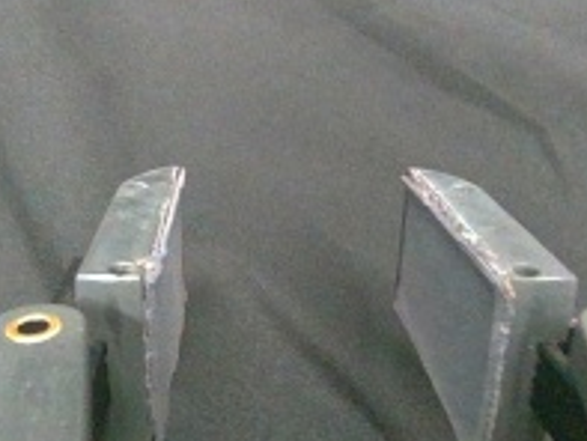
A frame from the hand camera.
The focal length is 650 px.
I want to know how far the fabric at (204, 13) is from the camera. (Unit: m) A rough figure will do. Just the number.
0.17
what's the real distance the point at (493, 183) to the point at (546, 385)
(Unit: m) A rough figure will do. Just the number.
0.09
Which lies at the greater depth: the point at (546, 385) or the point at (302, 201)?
point at (302, 201)
